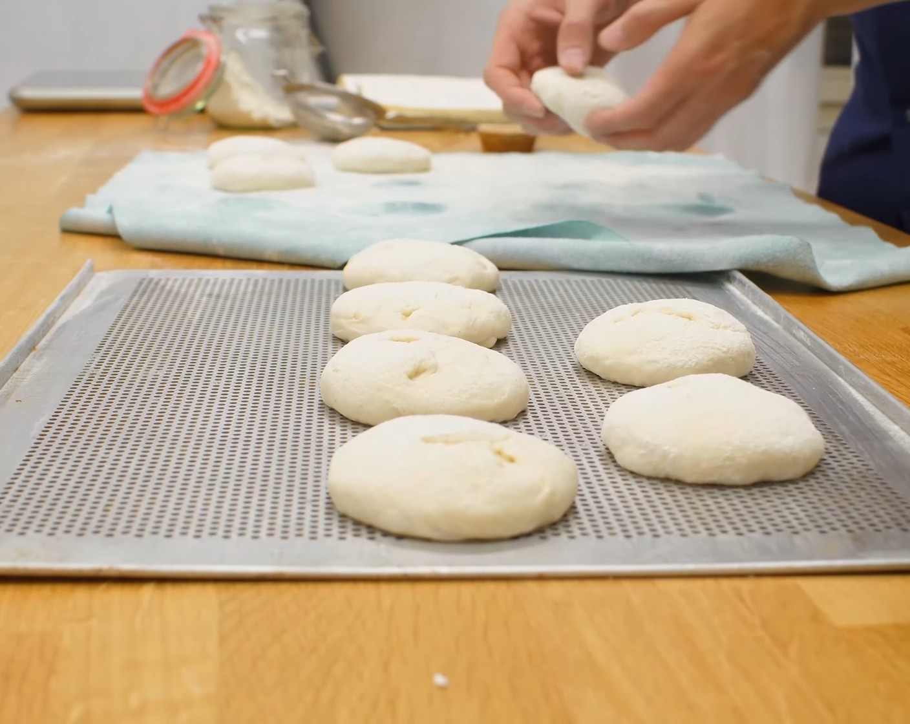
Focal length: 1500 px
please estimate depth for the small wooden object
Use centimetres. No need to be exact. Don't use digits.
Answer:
One hundred thirty-nine centimetres
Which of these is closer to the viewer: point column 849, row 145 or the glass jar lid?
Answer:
Point column 849, row 145
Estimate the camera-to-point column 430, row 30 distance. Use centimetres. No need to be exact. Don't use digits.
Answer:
One hundred ninety-seven centimetres
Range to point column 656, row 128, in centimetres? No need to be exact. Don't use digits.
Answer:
One hundred eleven centimetres
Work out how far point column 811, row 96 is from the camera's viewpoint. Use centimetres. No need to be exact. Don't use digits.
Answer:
One hundred sixty centimetres
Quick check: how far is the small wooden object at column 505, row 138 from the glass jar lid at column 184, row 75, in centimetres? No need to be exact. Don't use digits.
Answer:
Thirty-six centimetres
